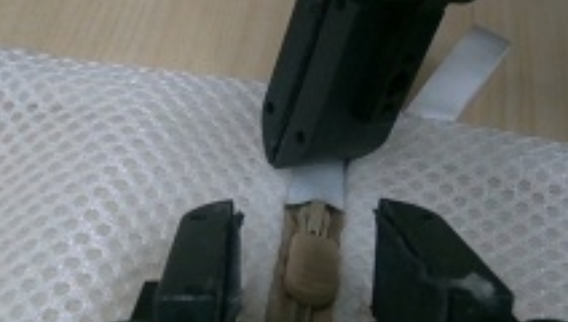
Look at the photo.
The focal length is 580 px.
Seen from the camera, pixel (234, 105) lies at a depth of 5 inches.
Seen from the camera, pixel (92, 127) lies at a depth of 5 inches.
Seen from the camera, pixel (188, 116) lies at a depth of 5 inches.
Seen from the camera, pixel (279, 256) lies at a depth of 4 inches.
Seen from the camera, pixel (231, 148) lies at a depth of 5 inches.
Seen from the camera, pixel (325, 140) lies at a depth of 5 inches.
